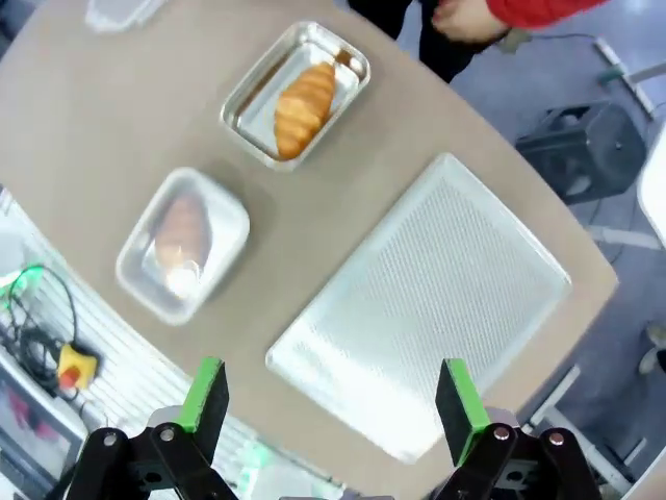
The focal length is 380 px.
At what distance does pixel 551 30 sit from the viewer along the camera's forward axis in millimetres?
1305

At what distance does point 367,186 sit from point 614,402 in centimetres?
206.0

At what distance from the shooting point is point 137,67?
47.9 cm

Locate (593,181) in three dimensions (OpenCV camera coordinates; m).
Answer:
(0.885, -0.256, 1.058)

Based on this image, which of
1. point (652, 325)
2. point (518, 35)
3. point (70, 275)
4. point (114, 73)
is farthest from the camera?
point (652, 325)

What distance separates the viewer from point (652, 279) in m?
1.466

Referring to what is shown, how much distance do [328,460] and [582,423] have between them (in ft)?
5.788

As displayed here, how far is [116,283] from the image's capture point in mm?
527

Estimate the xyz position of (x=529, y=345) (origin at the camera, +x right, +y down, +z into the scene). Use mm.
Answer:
(318, 145, 549)

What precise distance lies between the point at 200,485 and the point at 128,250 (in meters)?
0.470

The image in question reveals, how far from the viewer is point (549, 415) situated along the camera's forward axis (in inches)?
57.45

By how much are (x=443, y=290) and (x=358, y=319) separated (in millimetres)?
132

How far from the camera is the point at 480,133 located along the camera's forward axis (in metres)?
0.506

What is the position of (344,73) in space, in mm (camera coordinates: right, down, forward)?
(14, -255, 484)

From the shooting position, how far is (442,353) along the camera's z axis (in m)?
0.548

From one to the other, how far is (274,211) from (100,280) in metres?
0.310

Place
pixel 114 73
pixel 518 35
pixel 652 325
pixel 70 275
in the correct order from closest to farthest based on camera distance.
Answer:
pixel 114 73 < pixel 70 275 < pixel 518 35 < pixel 652 325

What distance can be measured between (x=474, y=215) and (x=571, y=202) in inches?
42.17

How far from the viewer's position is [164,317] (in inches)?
18.61

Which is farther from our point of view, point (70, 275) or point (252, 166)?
point (70, 275)

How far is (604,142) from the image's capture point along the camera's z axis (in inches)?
37.72

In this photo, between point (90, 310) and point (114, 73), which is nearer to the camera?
point (114, 73)
